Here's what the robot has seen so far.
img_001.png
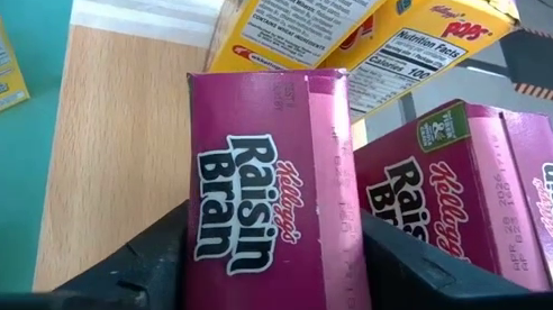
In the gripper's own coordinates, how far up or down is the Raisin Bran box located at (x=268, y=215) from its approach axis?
0.017 m up
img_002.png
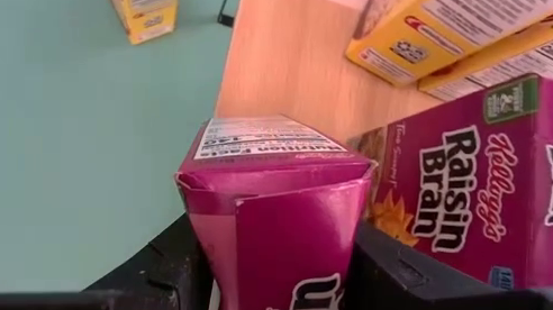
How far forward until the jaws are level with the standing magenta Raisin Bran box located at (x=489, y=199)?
0.013 m
